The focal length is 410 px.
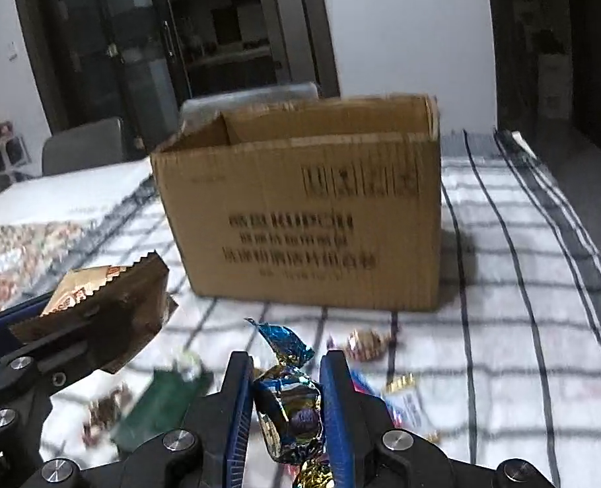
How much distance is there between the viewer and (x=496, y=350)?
27.8 cm

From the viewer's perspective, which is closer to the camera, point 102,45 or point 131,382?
point 131,382

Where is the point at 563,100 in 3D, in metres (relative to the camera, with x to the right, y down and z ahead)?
(2.240, -1.231, 2.789)

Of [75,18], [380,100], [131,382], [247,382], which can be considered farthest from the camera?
[75,18]

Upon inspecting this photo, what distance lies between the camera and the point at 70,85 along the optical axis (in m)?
1.84

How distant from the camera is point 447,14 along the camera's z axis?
1.20 meters

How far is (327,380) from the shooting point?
106 millimetres

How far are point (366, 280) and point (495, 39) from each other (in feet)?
4.38

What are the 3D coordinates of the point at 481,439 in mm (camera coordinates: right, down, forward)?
(115, 122, 217)

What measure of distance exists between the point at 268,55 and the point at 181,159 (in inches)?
131.34

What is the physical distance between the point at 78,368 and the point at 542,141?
124.09 inches

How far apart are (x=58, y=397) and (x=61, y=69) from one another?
2139 millimetres

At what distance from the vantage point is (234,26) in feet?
11.40

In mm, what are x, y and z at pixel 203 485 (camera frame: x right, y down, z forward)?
(-18, 46, 67)

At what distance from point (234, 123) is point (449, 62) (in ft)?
3.84

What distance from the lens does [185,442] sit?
0.245ft

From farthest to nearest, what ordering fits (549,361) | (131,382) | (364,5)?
1. (364,5)
2. (131,382)
3. (549,361)

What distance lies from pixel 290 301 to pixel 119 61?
1854mm

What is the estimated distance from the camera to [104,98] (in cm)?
184.3

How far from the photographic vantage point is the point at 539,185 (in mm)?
489

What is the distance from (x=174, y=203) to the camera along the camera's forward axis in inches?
13.37

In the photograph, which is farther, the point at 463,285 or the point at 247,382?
the point at 463,285
